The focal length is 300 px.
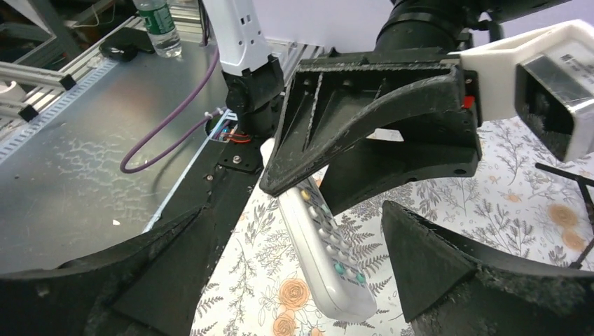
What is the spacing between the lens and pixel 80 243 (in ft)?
1.444

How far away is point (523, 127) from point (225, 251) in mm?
570

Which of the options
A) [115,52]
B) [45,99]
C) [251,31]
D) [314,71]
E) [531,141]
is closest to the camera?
[314,71]

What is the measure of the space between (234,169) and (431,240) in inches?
17.63

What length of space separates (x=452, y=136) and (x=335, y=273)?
116 mm

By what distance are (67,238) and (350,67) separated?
1.613 ft

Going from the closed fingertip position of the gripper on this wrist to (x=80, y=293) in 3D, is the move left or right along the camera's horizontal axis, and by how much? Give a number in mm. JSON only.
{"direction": "left", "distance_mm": 42}

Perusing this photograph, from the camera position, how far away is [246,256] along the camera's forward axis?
42.3cm

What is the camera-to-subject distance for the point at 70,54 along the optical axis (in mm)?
1990

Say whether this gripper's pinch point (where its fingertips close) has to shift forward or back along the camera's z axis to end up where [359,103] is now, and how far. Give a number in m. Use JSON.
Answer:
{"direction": "forward", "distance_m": 0.026}

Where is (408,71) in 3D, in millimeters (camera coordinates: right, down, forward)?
(54, -50, 151)

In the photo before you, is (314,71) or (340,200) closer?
(314,71)

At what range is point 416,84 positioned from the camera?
14.5cm

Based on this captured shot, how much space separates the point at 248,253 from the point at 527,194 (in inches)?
17.19

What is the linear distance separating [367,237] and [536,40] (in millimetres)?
335

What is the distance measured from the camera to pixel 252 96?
0.453 meters

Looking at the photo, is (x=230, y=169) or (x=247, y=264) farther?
(x=230, y=169)

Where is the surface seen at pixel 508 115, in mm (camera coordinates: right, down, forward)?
(120, -32, 172)

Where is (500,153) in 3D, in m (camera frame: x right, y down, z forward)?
(0.347, -0.031, 0.520)

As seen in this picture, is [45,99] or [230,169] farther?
[45,99]

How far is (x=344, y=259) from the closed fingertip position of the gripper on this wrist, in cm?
4.9

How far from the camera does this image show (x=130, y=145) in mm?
559

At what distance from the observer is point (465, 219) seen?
446 millimetres

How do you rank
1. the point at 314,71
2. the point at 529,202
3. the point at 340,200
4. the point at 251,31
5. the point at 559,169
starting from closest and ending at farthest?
the point at 314,71 → the point at 340,200 → the point at 251,31 → the point at 529,202 → the point at 559,169

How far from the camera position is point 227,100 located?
0.491m

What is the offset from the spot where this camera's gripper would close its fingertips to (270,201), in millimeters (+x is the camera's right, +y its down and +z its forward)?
(-45, 29, 326)

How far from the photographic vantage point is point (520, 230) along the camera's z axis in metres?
0.432
